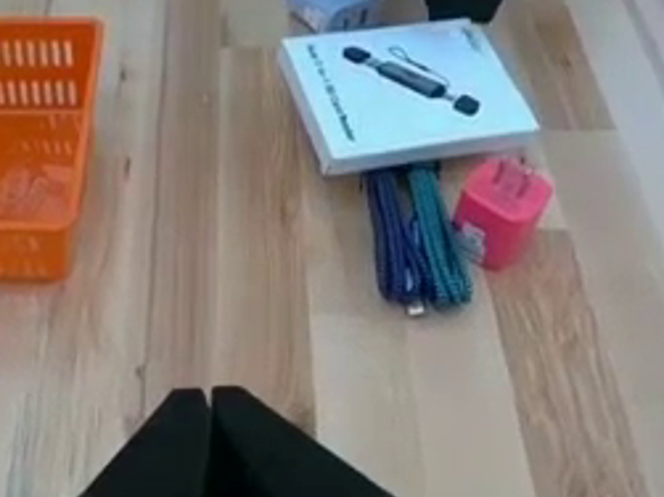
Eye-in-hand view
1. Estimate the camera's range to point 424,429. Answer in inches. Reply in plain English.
In camera coordinates, point 424,429 has a depth of 15.2 inches.
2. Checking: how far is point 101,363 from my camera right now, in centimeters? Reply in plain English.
From where the picture was taken, point 101,363 is about 38.2 centimeters away.
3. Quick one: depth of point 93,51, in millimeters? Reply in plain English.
From the viewpoint of this photo, point 93,51 is 436 millimeters away.
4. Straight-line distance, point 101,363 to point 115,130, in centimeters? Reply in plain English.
In the real scene, point 101,363 and point 115,130 are separated by 15.7 centimeters, point to point.
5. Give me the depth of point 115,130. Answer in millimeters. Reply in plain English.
Point 115,130 has a depth from the camera of 480 millimeters.
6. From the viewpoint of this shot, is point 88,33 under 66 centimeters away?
Yep.
